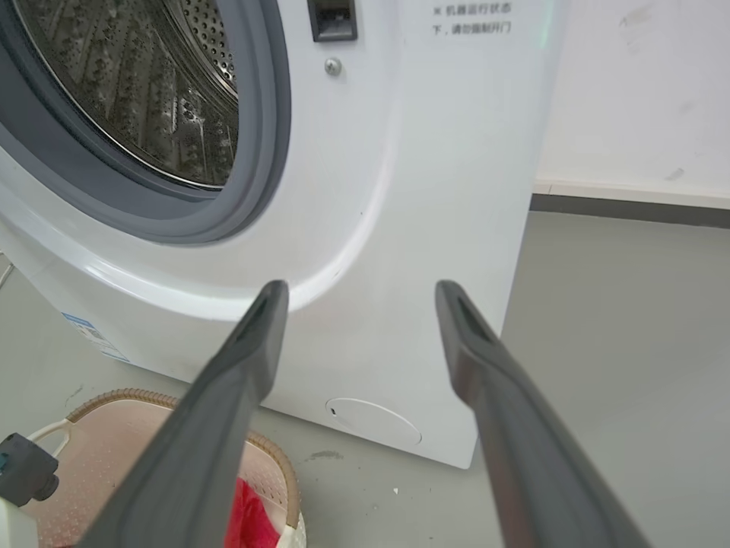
closest between the spot at (484, 104) and the spot at (216, 208): spot at (484, 104)
estimated depth of the shiny perforated steel drum at pixel (153, 84) (cm): 58
3D distance between the spot at (3, 240) and the spot at (153, 256) (cm): 24
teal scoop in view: No.
line length the large white front-loading washing machine at pixel (404, 227) to the spot at (68, 20) (cm): 58
